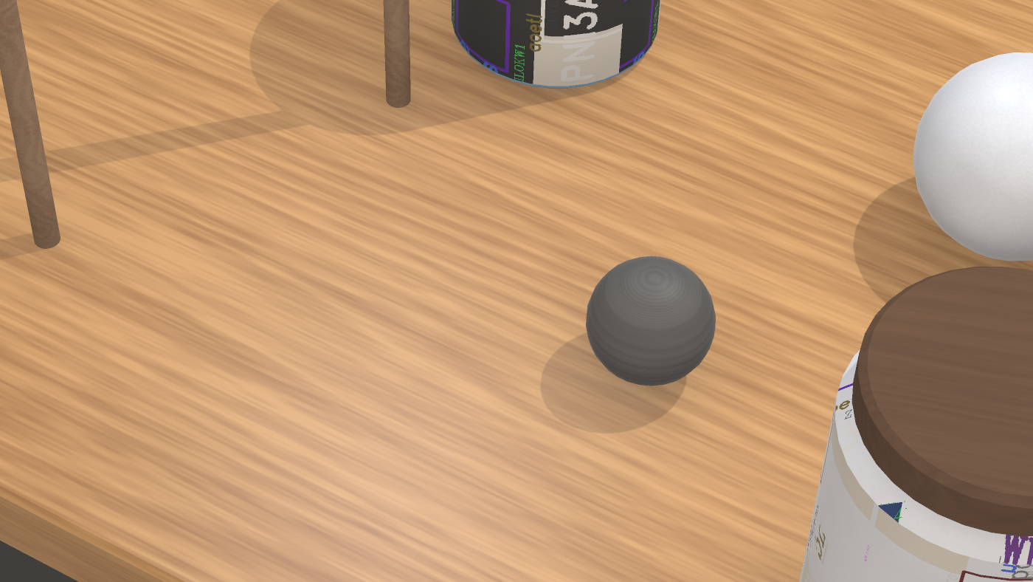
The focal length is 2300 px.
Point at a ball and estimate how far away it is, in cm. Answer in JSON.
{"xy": [651, 320], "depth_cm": 68.8}
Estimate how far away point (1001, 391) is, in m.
0.554
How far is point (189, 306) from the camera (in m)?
0.734
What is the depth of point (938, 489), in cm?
54.0
